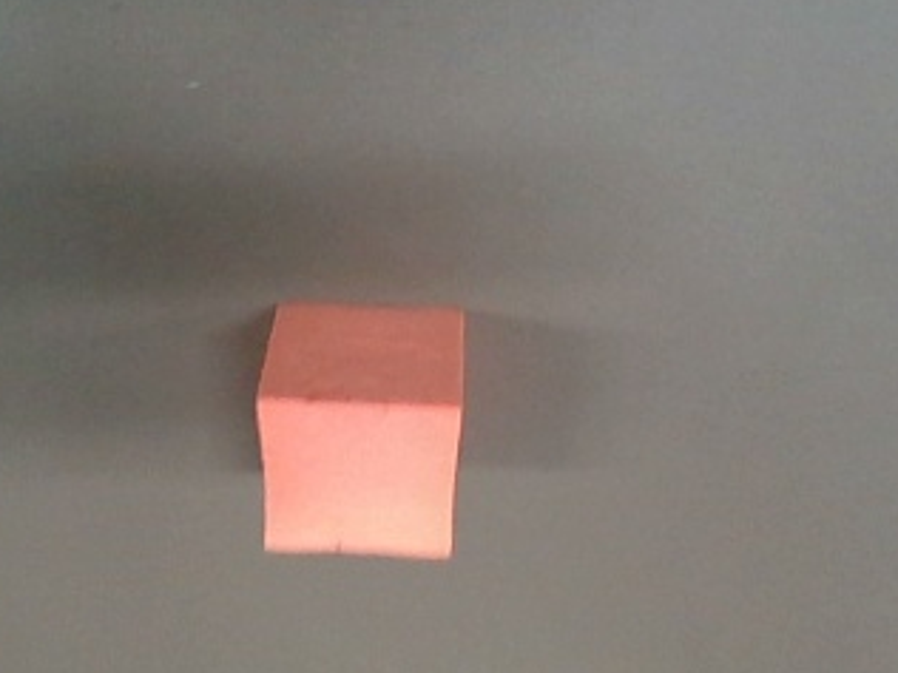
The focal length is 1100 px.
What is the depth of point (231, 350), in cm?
38.0
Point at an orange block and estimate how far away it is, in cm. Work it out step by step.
Pixel: (365, 433)
Edges: (355, 556), (365, 306)
Size in pixels = sqrt((365 - 355)**2 + (556 - 306)**2) = 250 px
True size ~ 8.2 cm
Depth = focal length * true size / size in pixels = 1100 * 8.2 / 250 = 36.1 cm
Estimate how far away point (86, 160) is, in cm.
33.9
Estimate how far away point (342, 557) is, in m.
0.437
